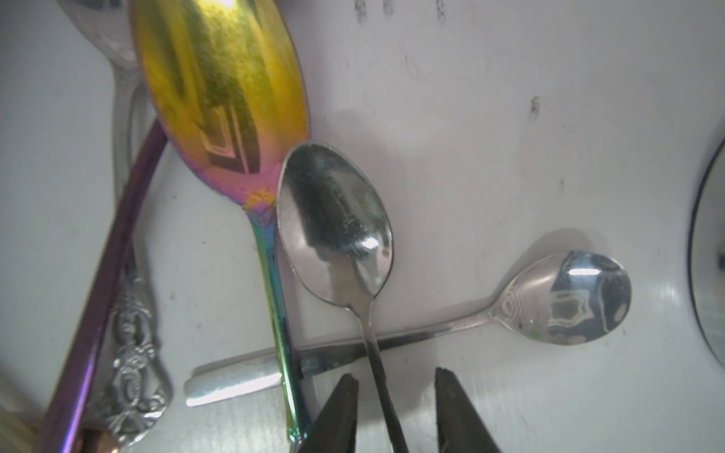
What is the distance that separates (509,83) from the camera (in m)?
0.110

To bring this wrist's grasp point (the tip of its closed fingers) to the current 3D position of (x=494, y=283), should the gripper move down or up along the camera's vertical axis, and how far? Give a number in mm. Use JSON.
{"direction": "up", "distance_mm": 31}

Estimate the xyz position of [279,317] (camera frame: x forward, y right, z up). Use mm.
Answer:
(92, -35, -28)

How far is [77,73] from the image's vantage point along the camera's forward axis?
8.2cm

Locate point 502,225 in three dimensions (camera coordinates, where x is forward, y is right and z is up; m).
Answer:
(0.111, 0.055, 0.004)

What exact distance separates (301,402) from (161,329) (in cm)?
5.5

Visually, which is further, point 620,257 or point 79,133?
point 620,257

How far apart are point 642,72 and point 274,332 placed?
0.197 metres

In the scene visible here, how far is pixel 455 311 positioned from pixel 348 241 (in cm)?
5.7

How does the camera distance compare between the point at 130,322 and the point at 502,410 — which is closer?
the point at 130,322

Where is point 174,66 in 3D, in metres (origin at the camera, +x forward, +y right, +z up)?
(0.069, -0.055, 0.043)

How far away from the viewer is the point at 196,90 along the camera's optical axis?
71mm

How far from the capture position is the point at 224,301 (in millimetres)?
92

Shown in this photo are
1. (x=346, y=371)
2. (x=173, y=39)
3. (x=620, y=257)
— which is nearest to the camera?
(x=173, y=39)

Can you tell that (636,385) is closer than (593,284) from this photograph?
No

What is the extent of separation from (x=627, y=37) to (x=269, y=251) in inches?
7.21

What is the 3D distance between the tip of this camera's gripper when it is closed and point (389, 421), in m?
0.018

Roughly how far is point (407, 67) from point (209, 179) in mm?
83

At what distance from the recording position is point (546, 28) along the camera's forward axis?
0.112m

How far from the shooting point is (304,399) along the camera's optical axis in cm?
9.7

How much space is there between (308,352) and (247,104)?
0.269 feet

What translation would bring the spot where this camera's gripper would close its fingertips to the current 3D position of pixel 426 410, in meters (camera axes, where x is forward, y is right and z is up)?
(0.014, 0.016, -0.018)

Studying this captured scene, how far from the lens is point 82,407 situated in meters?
0.081

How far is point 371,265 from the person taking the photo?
0.285ft

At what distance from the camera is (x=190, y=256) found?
9.0 cm

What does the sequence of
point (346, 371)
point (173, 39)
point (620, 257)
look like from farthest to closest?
point (620, 257) > point (346, 371) > point (173, 39)

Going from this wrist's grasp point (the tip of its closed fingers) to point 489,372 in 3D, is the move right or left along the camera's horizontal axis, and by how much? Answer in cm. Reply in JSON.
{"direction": "right", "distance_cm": 4.5}
